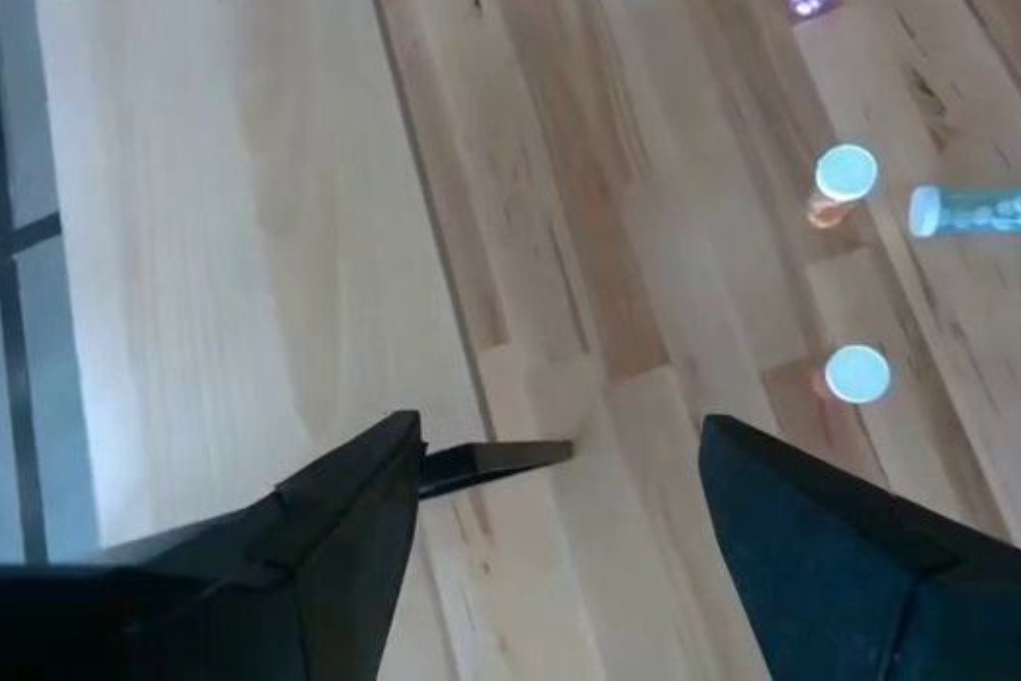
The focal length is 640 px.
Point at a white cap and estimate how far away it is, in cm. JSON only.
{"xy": [849, 163], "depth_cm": 30.5}
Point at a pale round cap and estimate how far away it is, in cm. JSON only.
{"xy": [928, 198], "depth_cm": 32.9}
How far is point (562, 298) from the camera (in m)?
0.399
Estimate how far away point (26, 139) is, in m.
1.819
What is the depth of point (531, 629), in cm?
37.4
